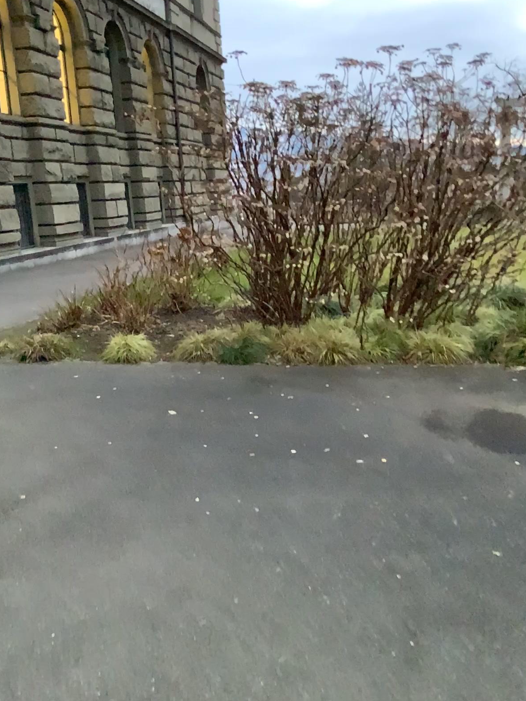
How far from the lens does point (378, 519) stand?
3.34 m

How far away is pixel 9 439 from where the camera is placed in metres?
4.47

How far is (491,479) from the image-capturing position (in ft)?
12.3

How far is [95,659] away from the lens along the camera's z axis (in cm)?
239

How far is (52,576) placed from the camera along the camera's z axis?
2.92 metres

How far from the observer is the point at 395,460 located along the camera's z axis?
406 centimetres

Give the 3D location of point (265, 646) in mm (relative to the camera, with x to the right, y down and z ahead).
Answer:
(8, 1026, 2438)

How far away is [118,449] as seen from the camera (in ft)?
14.0

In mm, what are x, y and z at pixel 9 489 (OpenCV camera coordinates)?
(-1342, 739, 3760)

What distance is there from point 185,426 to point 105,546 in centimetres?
157

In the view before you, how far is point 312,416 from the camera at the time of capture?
481 cm

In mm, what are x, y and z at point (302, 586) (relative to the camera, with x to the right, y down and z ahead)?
(155, 940, 2797)

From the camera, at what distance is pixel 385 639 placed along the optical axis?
2.46 m

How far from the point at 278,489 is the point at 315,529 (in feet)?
1.57
